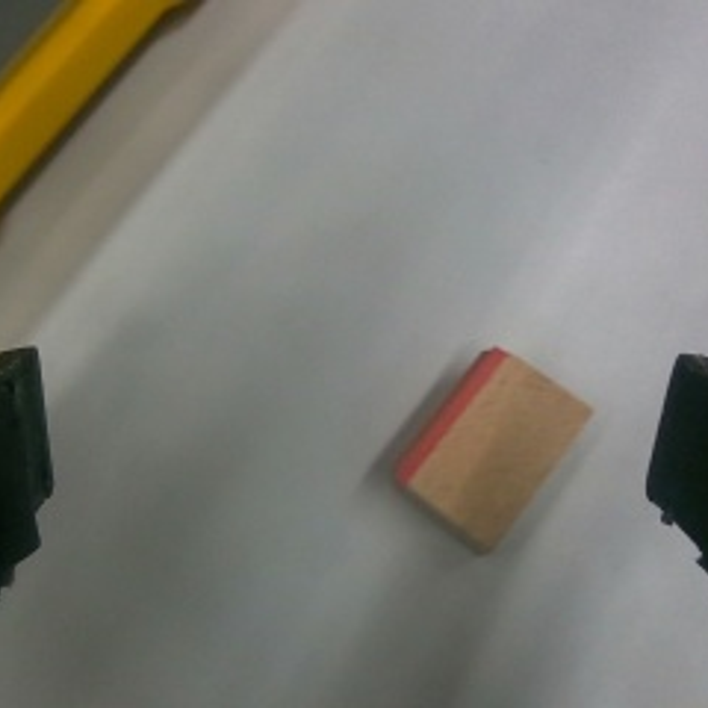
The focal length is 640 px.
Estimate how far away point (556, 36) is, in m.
0.177
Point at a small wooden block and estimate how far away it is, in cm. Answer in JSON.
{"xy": [479, 464], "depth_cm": 12.6}
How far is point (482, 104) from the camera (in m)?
0.172
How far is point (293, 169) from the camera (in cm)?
17.3
